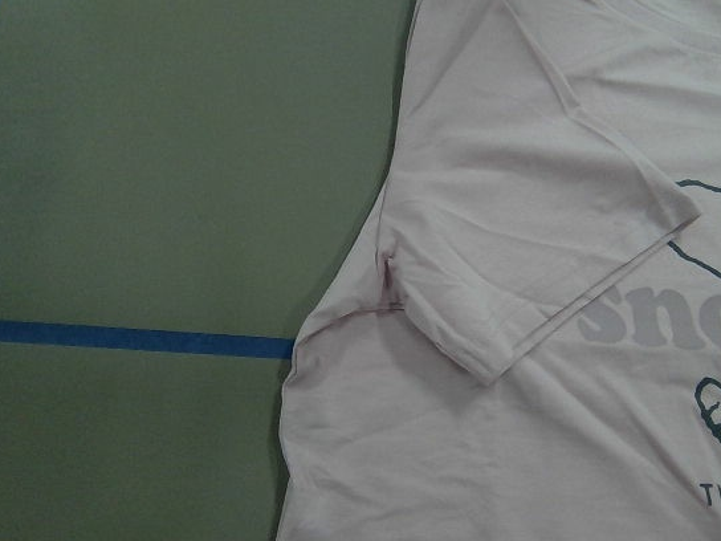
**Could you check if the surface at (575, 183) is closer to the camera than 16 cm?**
no

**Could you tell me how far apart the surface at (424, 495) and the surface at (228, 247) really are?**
My estimate is 0.152 m.

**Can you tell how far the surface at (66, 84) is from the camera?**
Close to 0.338 m.

